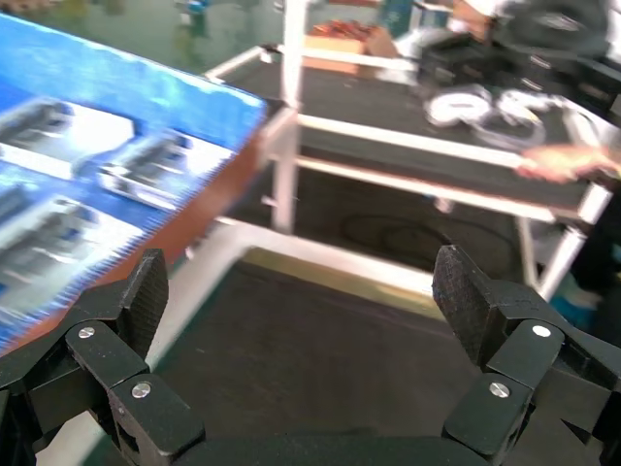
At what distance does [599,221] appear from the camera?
5.259 ft

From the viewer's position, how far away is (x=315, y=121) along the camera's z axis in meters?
1.073

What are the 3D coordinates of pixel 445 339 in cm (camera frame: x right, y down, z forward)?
(18.1, 14.4, 58.4)

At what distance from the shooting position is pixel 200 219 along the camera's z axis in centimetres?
33.7

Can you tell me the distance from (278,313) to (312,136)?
62.2 centimetres

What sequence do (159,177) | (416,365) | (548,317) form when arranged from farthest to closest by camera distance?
(416,365), (159,177), (548,317)

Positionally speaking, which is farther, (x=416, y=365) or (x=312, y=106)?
(x=312, y=106)

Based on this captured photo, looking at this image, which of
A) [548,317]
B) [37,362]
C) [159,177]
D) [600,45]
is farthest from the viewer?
[159,177]

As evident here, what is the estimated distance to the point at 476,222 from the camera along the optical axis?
158.7cm

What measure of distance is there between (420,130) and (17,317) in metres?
1.123

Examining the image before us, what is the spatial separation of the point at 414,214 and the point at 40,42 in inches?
52.20

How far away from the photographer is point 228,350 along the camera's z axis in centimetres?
52.8

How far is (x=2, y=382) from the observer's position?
3.32 inches

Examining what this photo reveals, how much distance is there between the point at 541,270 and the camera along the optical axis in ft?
4.392

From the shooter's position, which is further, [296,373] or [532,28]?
[296,373]

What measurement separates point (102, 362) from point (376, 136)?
100.8cm

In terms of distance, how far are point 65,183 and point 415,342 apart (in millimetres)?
462

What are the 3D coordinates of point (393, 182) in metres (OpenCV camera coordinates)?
(0.200, -0.124, 1.055)

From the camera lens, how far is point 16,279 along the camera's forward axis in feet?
0.954

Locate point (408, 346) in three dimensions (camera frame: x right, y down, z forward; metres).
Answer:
(0.127, 0.149, 0.565)

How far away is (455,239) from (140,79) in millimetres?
1248

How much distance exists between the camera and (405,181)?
3.429 feet

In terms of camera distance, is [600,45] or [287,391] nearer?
[600,45]
